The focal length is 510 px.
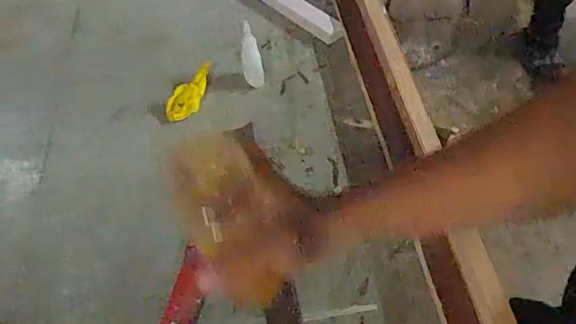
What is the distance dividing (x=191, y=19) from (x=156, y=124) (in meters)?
0.197

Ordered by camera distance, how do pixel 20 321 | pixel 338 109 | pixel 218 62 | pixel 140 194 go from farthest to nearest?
pixel 218 62 → pixel 338 109 → pixel 140 194 → pixel 20 321

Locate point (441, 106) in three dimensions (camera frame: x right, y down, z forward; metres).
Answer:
(0.484, -0.174, 1.593)

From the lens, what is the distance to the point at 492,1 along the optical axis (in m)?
1.982

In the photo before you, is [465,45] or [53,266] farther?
[465,45]

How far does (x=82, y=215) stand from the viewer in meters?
0.518

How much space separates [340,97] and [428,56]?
1317mm

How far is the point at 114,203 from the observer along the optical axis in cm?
52.8

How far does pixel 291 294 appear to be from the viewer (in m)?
0.458

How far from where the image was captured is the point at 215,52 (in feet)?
2.165

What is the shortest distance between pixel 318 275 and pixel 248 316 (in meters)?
0.072

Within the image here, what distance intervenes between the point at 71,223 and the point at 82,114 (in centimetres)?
15.6

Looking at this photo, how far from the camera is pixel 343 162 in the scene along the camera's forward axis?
544 mm

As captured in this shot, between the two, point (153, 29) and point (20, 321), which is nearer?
point (20, 321)

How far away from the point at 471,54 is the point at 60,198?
5.381ft

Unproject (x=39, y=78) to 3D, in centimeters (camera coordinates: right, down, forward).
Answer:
(-31.7, -10.6, 64.6)

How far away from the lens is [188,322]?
43.0 centimetres

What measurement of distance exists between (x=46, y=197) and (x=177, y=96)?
177 mm

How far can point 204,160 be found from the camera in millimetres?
547

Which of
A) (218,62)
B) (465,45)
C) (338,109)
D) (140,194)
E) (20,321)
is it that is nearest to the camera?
(20,321)

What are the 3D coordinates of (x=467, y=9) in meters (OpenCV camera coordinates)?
(0.669, -0.569, 1.888)

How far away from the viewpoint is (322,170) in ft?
1.774

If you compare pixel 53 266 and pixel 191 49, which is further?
pixel 191 49
